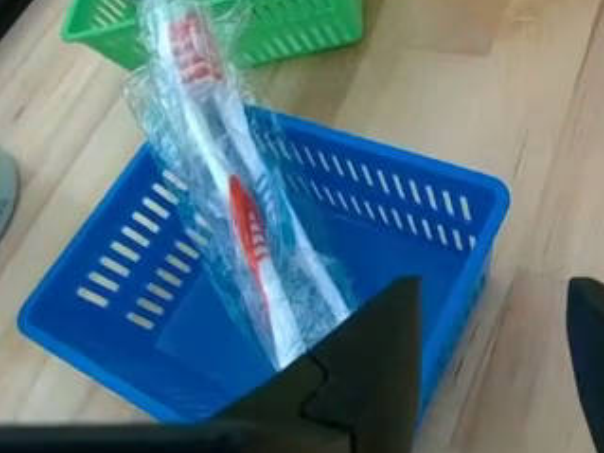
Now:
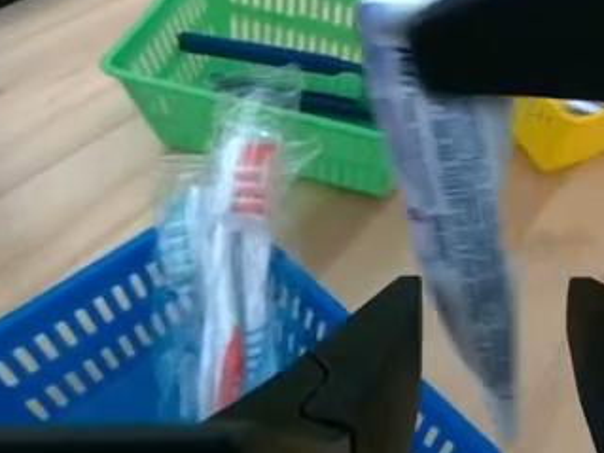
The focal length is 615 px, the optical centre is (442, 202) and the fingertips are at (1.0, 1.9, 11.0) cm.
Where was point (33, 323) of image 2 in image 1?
[90, 248]
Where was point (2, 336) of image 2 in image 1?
[71, 265]
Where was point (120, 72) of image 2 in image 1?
[79, 35]
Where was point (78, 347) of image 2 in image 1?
[143, 260]
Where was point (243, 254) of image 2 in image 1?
[220, 118]
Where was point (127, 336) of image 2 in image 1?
[182, 240]
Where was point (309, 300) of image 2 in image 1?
[314, 142]
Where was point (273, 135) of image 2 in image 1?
[189, 5]
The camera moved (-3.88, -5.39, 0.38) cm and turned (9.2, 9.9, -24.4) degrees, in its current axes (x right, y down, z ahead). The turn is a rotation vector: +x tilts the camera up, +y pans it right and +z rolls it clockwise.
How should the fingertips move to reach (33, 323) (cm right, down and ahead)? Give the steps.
Same point in image 1: (90, 248)
Lens distortion: small
Corrected for the turn = (90, 248) rotated by (-9.2, -9.9, 24.4) degrees = (-75, 163)
Shift in y = 163 − 323 = -160 px
Pixels from centre = 163 − 202 = -39 px
Depth = (focal length × move down − pixels from centre × move ahead) / shift = (615 × (-5.39) − (-39) × 0.38) / (-160) = (-3314.85 − (-14.82)) / (-160) = -3300.03 / (-160) = 20.6 cm
Right of the camera ≈ -13.9 cm
Down from the camera ≈ 4.1 cm
From the fingertips = (right, down, depth) − fingertips = (-13.9, 4.1, 20.6) − (1.0, 1.9, 11.0) = (-14.9, 2.2, 9.6) cm
Between the fingers? no
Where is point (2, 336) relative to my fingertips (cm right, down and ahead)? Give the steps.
Same point in image 1: (71, 265)
Lens distortion: small
Corrected for the turn = (71, 265) rotated by (-9.2, -9.9, 24.4) degrees = (-108, 170)
Shift in y = 170 − 336 = -166 px
Pixels from centre = 170 − 202 = -32 px
Depth = (focal length × move down − pixels from centre × move ahead) / shift = (615 × (-5.39) − (-32) × 0.38) / (-166) = (-3314.85 − (-12.16)) / (-166) = -3302.69 / (-166) = 19.9 cm
Right of the camera ≈ -14.4 cm
Down from the camera ≈ 4.4 cm
From the fingertips = (right, down, depth) − fingertips = (-14.4, 4.4, 19.9) − (1.0, 1.9, 11.0) = (-15.4, 2.5, 8.9) cm
Between the fingers? no
